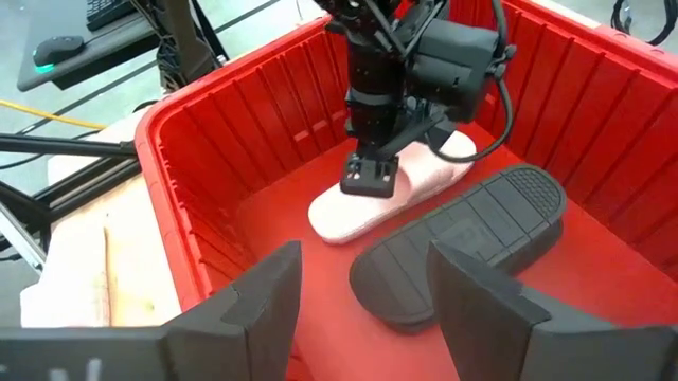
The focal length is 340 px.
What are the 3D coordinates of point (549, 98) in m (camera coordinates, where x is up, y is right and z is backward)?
(0.105, 0.240, -0.383)

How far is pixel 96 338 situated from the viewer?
3.4cm

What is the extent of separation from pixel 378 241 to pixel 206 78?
0.274 metres

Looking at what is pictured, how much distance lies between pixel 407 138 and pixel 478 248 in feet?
0.430

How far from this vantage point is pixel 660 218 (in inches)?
13.36

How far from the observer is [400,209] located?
46.4 cm

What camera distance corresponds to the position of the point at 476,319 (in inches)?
3.04

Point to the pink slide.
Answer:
(360, 218)

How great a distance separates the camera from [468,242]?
1.132ft

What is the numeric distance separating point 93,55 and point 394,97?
844mm

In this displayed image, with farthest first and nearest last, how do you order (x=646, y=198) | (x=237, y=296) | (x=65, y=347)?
(x=646, y=198) → (x=237, y=296) → (x=65, y=347)

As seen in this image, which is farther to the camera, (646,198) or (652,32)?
(652,32)

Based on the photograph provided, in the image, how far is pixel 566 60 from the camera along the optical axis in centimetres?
34.0

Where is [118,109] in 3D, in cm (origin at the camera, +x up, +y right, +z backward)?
(52.2, -136.9, -213.6)

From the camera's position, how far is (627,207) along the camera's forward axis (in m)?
0.366

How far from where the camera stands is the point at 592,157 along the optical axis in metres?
0.372

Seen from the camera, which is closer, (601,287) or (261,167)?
(601,287)

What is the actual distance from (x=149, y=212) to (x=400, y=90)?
0.484 meters

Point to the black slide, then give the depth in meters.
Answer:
(466, 229), 0.350 meters
